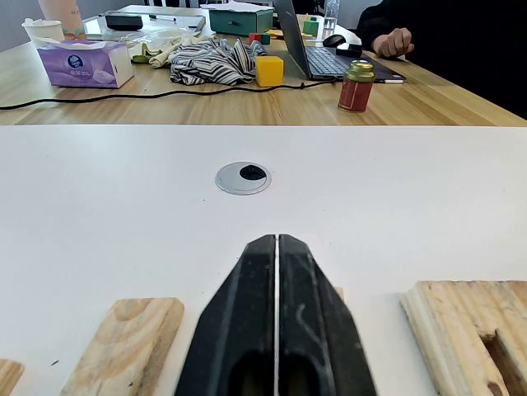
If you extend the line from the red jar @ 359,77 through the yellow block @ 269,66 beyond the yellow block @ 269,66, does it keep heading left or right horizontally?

Left.

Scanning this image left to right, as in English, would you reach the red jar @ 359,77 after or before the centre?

After.

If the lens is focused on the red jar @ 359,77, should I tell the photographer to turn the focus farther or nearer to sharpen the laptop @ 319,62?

Farther.

